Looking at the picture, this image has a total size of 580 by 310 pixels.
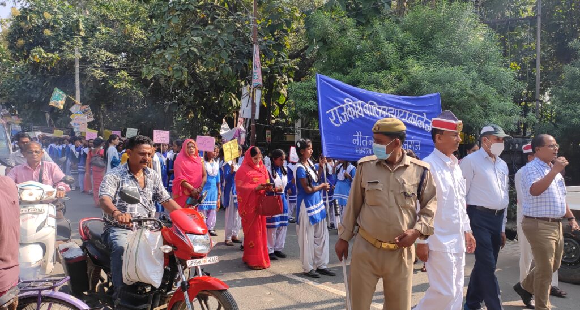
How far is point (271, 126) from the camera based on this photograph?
17.8 metres

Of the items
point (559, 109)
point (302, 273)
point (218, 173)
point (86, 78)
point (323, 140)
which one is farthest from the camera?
point (86, 78)

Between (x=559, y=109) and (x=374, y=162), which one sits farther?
(x=559, y=109)

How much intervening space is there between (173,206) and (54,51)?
23.5 metres

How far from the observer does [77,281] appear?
4297mm

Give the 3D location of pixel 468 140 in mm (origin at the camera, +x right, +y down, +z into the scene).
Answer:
(4556, -369, 12008)

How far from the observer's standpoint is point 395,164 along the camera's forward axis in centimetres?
355

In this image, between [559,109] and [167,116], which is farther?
[167,116]

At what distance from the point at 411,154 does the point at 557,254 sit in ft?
6.52

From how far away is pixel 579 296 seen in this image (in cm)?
561

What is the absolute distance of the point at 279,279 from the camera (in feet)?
20.4

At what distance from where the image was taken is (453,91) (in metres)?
9.52

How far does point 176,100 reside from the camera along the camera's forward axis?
849 inches

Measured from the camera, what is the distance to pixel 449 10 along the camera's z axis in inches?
424

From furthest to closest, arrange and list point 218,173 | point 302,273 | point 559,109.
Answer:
1. point 559,109
2. point 218,173
3. point 302,273

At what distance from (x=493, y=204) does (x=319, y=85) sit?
237cm

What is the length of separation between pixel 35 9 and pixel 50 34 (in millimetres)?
1745

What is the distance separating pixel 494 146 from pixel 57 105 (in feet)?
70.3

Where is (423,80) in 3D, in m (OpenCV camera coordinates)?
(2.76, -1.53, 9.67)

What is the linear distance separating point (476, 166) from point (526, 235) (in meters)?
1.02

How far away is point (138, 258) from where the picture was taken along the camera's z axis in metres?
3.72

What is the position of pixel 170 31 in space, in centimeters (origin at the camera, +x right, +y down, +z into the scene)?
(-356, -370, 1402)
